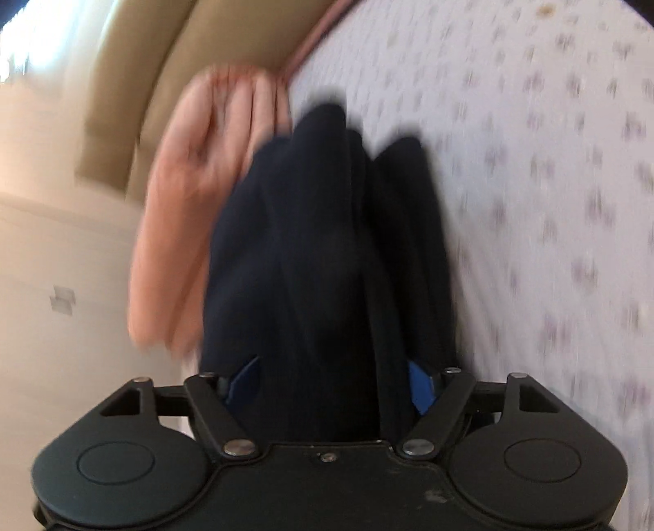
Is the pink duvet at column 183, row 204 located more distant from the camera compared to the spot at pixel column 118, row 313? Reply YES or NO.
NO

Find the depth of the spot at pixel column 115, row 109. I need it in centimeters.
About 63.6 cm

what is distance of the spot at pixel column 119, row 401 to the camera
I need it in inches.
About 2.7 in

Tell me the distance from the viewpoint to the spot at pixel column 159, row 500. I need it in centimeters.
About 3.5 cm

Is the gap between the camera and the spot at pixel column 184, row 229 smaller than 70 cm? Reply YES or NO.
YES

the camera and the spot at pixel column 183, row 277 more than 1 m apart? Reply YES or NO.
NO

